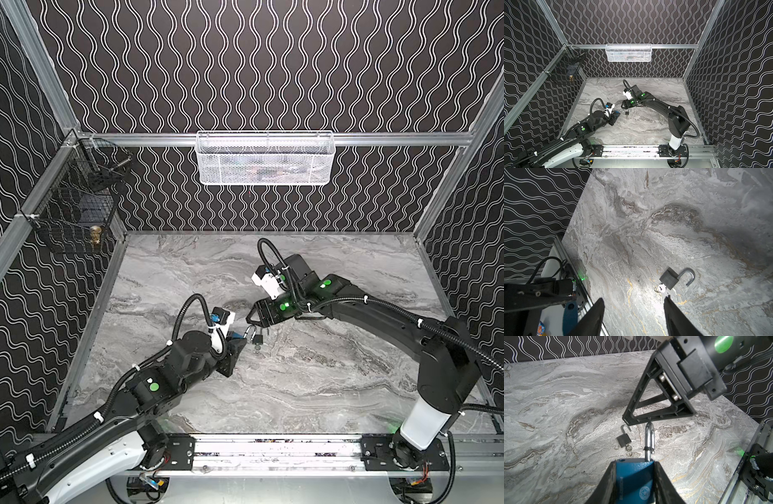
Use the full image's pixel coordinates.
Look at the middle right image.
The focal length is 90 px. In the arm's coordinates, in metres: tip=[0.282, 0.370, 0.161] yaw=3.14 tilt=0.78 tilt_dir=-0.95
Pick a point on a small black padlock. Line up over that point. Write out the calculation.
Small black padlock: at (669, 280)
Going straight down, the gripper lands at: (663, 281)
Offset right in the image ≈ 0.013 m
Offset up in the image ≈ 0.003 m
Image right, in the arm's axes = (cos(yaw), sin(yaw)) = (cos(3.14), sin(3.14)) = (-1.000, 0.002)
Image up, in the arm's axes = (-sin(yaw), cos(yaw)) = (-0.002, -1.000)
Move = offset right * image right + offset up * image up = 0.013 * (-1.000, 0.002) + 0.003 * (-0.002, -1.000) = (-0.013, -0.003) m
Goal = tip + move = (0.282, 0.370) + (-0.013, -0.003) = (0.269, 0.367) m
Length of the move = sqrt((-0.013)^2 + (-0.003)^2) = 0.013 m
Lined up already (within 0.02 m)? 0.013 < 0.02, so yes
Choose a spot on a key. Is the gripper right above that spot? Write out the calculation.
Key: at (662, 288)
Going straight down, the gripper lands at: (663, 281)
Offset right in the image ≈ -0.006 m
Offset up in the image ≈ -0.018 m
Image right, in the arm's axes = (cos(yaw), sin(yaw)) = (cos(3.14), sin(3.14)) = (-1.000, 0.002)
Image up, in the arm's axes = (-sin(yaw), cos(yaw)) = (-0.002, -1.000)
Move = offset right * image right + offset up * image up = -0.006 * (-1.000, 0.002) + (-0.018) * (-0.002, -1.000) = (0.006, 0.018) m
Goal = tip + move = (0.282, 0.370) + (0.006, 0.018) = (0.288, 0.388) m
Length of the move = sqrt(0.006^2 + 0.018^2) = 0.019 m
Lined up (within 0.02 m)? 0.019 < 0.02, so yes
